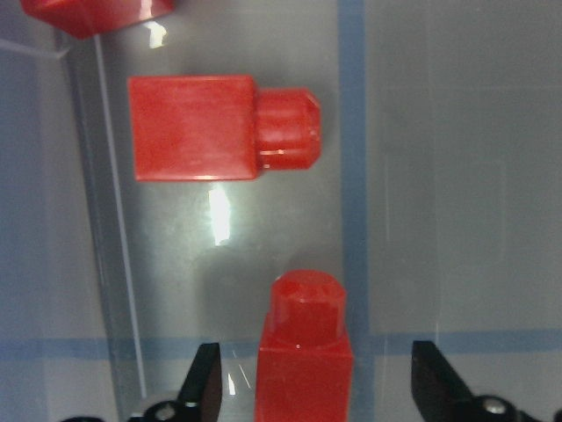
- depth at point (18, 88): 14.4 centimetres.
- spare block pixel: (219, 128)
